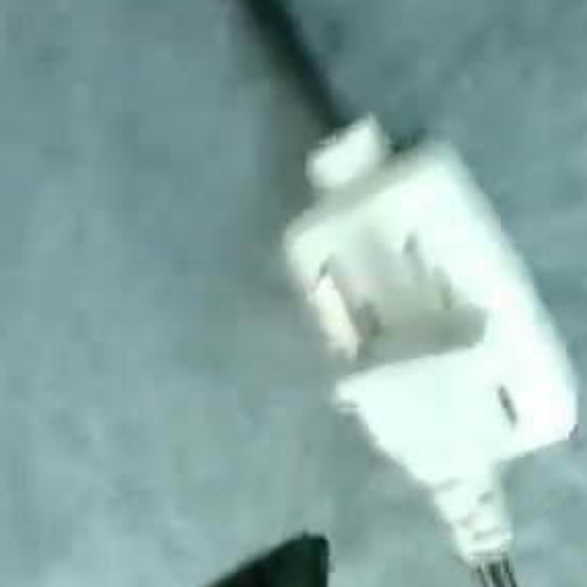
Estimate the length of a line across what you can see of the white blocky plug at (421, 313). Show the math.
Actual size ≈ 5.7 cm
Edge pixels: (324, 142), (506, 464)
Size in the image = √((506 - 324)² + (464 - 142)²) = 370 px
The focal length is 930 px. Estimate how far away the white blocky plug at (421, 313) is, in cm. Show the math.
Depth = focal length × actual size / size in the image = 930 × 5.7 / 370 = 14.3 cm
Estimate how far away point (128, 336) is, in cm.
17.1
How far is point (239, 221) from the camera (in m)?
0.156
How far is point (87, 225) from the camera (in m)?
0.161
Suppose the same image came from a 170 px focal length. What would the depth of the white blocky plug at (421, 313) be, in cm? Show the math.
Depth = focal length × actual size / size in the image = 170 × 5.7 / 370 = 2.6 cm
